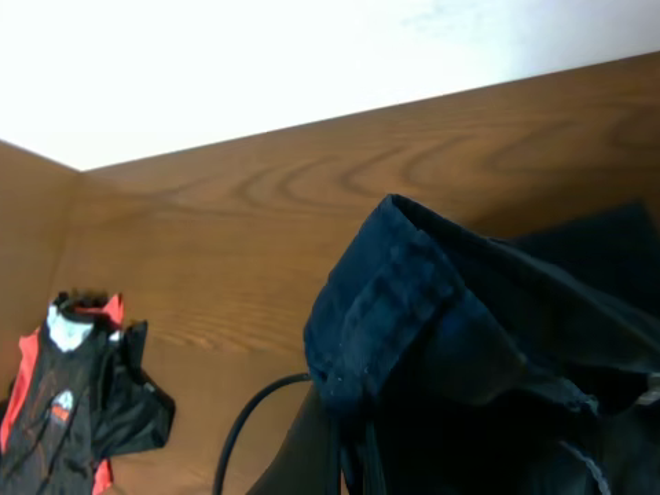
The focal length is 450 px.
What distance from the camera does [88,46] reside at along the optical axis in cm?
58.3

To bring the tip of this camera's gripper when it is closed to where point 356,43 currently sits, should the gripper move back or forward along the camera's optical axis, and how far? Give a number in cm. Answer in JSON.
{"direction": "forward", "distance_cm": 41.3}

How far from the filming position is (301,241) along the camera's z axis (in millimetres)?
650

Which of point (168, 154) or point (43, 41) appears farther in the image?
point (168, 154)

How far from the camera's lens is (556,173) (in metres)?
0.479

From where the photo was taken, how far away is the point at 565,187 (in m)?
0.470

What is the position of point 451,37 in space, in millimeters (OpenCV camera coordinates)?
(134, -230, 479)

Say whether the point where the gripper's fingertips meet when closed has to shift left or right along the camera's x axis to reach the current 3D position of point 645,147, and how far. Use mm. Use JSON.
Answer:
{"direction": "right", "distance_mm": 319}

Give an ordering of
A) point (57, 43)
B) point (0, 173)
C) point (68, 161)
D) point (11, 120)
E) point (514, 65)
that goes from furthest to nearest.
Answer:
1. point (68, 161)
2. point (0, 173)
3. point (11, 120)
4. point (57, 43)
5. point (514, 65)

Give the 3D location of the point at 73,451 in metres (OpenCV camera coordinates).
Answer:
(-0.044, 0.035, 0.078)

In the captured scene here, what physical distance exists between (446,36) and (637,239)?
0.948 feet

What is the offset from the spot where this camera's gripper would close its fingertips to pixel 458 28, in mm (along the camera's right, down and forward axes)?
(133, -267, 369)

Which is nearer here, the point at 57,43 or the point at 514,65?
the point at 514,65

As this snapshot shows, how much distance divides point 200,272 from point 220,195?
0.443 ft

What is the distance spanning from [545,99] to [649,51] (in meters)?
0.110

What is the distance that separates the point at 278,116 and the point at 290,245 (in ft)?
0.669

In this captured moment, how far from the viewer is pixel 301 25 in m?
0.493

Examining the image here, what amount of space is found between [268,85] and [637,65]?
444mm

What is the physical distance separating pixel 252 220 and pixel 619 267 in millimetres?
505

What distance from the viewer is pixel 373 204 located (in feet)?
1.958

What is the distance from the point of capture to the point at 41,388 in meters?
0.879

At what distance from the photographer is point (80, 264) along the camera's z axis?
956 millimetres

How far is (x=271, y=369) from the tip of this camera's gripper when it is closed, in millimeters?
551

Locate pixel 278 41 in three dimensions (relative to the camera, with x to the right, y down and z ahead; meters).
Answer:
(-0.060, -0.241, 0.524)

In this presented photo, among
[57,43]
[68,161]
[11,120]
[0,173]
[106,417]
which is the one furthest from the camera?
[68,161]

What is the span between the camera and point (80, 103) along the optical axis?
2.425 ft

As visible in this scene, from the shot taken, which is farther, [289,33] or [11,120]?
[11,120]
